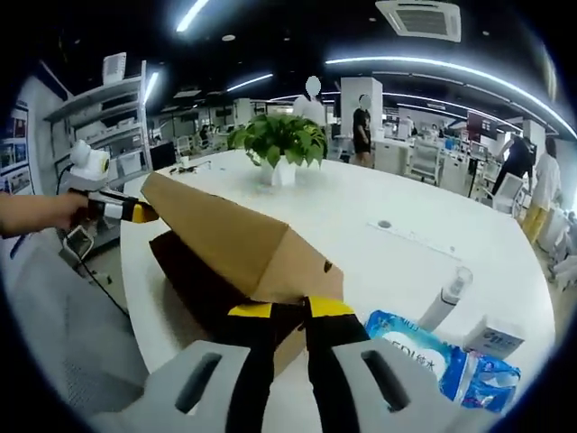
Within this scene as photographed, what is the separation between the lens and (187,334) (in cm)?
21.2

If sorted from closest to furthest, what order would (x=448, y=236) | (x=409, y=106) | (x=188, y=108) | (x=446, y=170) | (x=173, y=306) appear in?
(x=173, y=306) → (x=448, y=236) → (x=446, y=170) → (x=409, y=106) → (x=188, y=108)

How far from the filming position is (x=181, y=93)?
4.235 metres

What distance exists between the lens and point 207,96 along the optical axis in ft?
16.798

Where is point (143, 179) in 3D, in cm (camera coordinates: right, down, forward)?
(-111.5, -26.5, 112.9)

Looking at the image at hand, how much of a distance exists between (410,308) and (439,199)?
24.55 inches

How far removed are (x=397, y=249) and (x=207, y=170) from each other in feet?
3.634

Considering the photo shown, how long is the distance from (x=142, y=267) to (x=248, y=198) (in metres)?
0.418

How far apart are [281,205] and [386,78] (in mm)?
5744

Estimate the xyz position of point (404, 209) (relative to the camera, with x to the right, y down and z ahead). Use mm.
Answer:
(382, -13, 549)

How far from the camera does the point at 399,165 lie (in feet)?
8.690

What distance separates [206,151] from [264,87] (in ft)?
9.233

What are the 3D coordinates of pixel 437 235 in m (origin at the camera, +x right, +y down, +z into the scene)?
(0.411, 0.062, 0.406)

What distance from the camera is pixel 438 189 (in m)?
0.731

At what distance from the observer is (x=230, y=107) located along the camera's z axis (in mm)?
5672

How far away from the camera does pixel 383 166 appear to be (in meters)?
2.775

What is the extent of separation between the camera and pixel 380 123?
15.062ft

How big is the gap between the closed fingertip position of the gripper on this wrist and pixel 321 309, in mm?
39

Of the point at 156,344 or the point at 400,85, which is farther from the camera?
the point at 400,85

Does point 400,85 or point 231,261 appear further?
point 400,85

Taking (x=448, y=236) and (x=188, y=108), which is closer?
(x=448, y=236)

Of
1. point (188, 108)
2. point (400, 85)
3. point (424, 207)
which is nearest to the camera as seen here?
point (424, 207)

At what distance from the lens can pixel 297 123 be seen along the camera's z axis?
2.126 feet

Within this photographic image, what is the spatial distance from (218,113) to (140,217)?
6.747 m

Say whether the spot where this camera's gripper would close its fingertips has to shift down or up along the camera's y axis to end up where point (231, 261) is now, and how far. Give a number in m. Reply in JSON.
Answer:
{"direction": "up", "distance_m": 0.032}

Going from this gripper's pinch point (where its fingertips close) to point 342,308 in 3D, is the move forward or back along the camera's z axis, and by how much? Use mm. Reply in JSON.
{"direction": "back", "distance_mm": 39}

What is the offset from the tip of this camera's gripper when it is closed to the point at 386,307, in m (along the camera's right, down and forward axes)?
(0.145, 0.096, 0.123)
